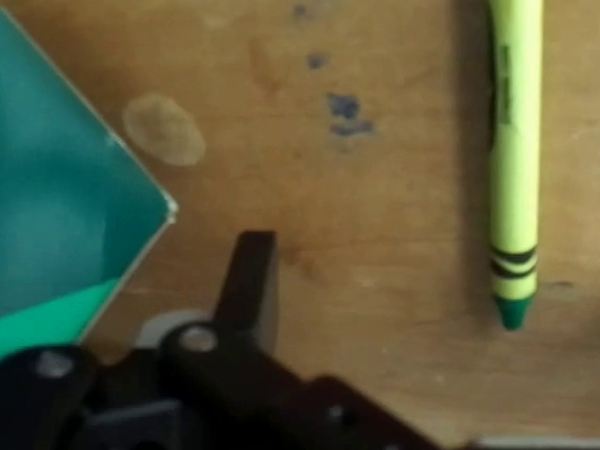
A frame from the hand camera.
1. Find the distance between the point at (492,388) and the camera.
approx. 18.0 cm
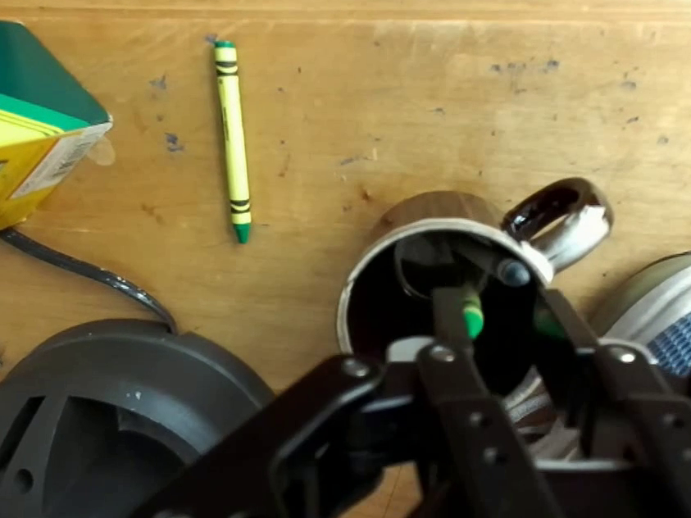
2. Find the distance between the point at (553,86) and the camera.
approx. 25.0 cm
